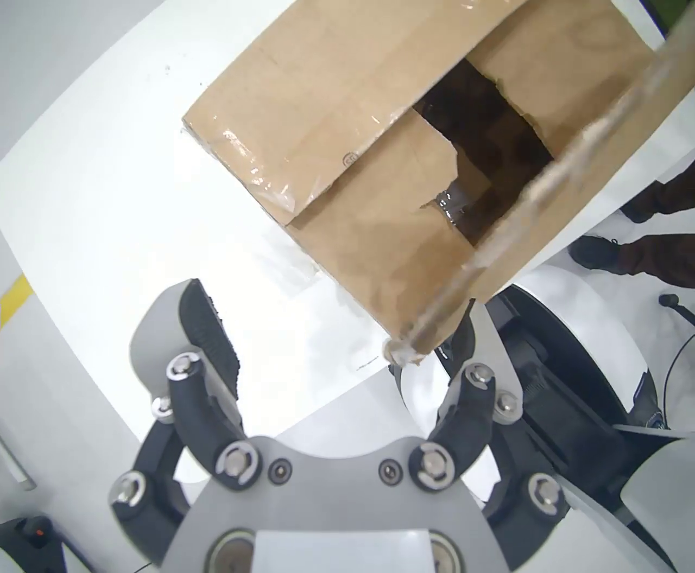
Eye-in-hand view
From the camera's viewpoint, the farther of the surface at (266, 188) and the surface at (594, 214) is the surface at (594, 214).
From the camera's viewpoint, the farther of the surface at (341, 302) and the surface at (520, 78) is the surface at (341, 302).
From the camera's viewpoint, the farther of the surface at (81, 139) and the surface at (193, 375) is the surface at (81, 139).
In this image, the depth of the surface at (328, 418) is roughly 39.6in.
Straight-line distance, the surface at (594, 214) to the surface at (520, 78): 11.2in.
